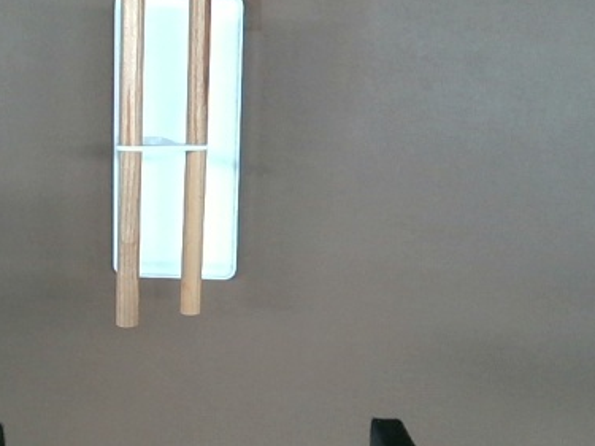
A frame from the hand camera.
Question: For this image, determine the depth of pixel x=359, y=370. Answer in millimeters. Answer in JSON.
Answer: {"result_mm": 564}

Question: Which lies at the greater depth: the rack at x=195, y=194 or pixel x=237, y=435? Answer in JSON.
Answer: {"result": "pixel x=237, y=435"}

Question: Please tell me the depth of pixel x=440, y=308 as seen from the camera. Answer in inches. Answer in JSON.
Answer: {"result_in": 22.1}

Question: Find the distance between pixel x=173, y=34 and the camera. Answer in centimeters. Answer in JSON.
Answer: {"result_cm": 49.7}

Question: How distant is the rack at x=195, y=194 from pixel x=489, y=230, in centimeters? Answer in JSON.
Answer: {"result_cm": 27.0}

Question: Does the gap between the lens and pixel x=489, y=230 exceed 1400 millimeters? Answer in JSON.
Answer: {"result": false}

